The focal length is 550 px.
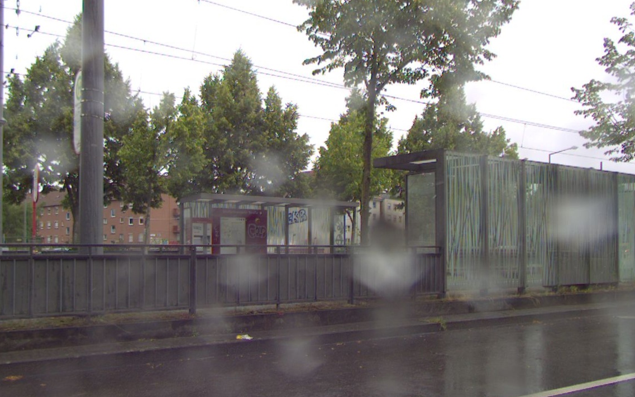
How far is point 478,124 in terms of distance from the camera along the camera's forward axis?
47539mm

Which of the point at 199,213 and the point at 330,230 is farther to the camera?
the point at 330,230

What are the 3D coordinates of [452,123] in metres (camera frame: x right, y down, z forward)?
(10.47, -5.65, 45.77)

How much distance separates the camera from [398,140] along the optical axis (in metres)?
46.5

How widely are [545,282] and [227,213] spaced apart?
12.3 m

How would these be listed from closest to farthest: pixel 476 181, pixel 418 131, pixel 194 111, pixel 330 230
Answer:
1. pixel 476 181
2. pixel 194 111
3. pixel 330 230
4. pixel 418 131

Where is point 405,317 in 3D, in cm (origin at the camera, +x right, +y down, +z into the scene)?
(140, 186, 907)

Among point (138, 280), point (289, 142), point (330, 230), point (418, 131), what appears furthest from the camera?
point (418, 131)

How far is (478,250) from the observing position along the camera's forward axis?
439 inches

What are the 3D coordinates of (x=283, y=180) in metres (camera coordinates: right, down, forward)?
(-2.17, -1.06, 34.76)

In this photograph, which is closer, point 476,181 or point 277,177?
point 476,181

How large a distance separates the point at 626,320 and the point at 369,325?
8.88 metres

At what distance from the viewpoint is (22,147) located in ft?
82.9

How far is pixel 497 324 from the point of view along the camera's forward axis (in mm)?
9601

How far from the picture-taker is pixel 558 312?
37.3 ft

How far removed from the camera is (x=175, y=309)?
7.24 metres

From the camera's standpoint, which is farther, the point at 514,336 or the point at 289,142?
the point at 289,142

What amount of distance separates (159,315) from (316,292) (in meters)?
2.69

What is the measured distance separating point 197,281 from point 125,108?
23.3 meters

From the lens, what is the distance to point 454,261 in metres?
10.7

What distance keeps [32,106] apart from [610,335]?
2836 cm

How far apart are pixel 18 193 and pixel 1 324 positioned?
2454 cm

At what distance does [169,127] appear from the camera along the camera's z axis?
18.5 m
